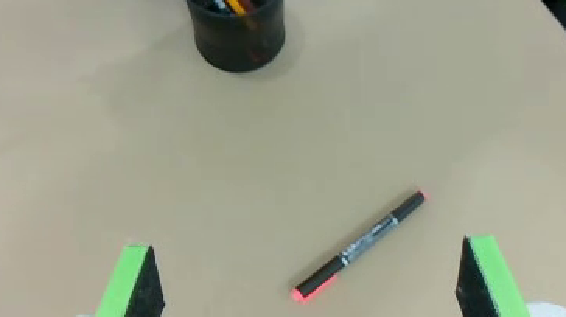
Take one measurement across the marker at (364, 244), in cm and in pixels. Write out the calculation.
Physical size: about 13.2 cm
Edges: (296, 299), (425, 196)
Apparent size = sqrt((425 - 296)^2 + (299 - 196)^2) = 165 px
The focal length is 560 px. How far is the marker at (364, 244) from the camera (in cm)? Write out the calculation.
Distance from the camera = focal length * physical size / apparent size = 560 * 13.2 / 165 = 44.8 cm
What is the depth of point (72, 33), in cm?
50.3
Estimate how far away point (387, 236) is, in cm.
44.1
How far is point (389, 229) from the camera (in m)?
0.43
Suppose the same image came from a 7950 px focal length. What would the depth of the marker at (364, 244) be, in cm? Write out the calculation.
Distance from the camera = focal length * physical size / apparent size = 7950 * 13.2 / 165 = 636.0 cm
